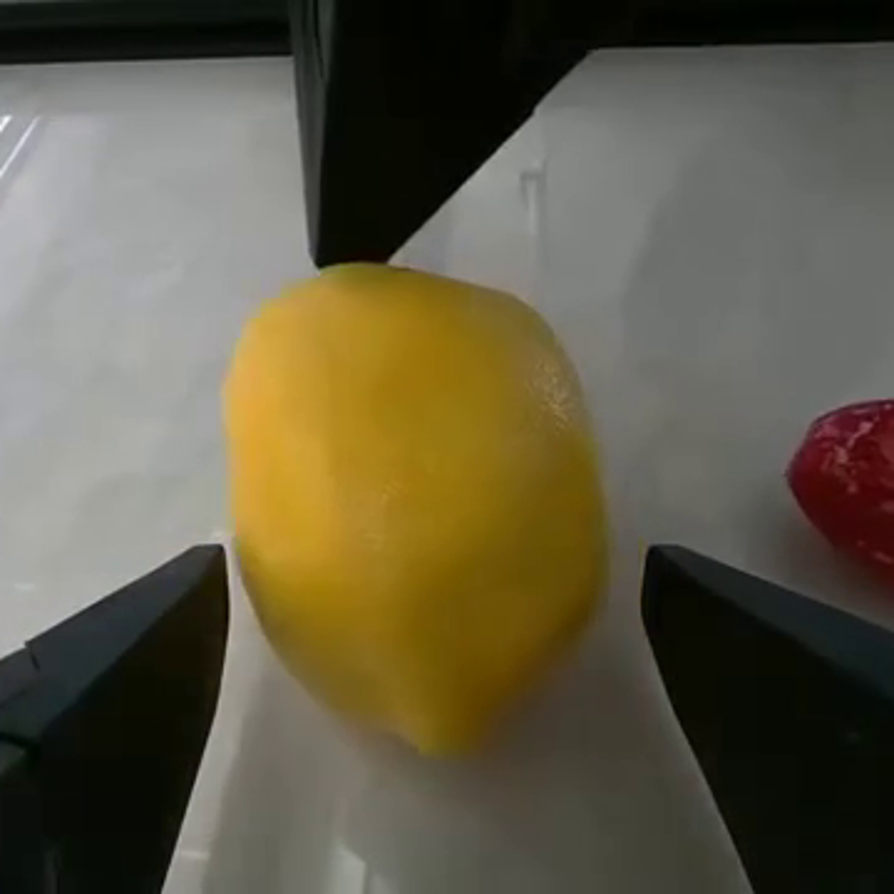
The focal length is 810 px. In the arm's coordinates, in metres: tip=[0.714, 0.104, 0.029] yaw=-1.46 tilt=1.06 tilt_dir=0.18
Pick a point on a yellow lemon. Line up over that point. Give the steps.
Yellow lemon: at (410, 497)
Spot straight below the gripper: (441, 595)
Offset right in the picture ~ -0.002 m
Offset up in the picture ~ -0.003 m
Picture right, in the arm's axes = (cos(yaw), sin(yaw)) = (cos(-1.46), sin(-1.46)) = (0.111, -0.994)
Picture up, in the arm's axes = (-sin(yaw), cos(yaw)) = (0.994, 0.111)
Move = offset right * picture right + offset up * picture up = -0.002 * (0.111, -0.994) + (-0.003) * (0.994, 0.111) = (-0.003, 0.002) m
Goal = tip + move = (0.714, 0.104) + (-0.003, 0.002) = (0.711, 0.106) m
Distance to move = sqrt((-0.003)**2 + 0.002**2) = 0.004 m
Lined up before the move (within 0.02 m)? 0.004 < 0.02, so yes
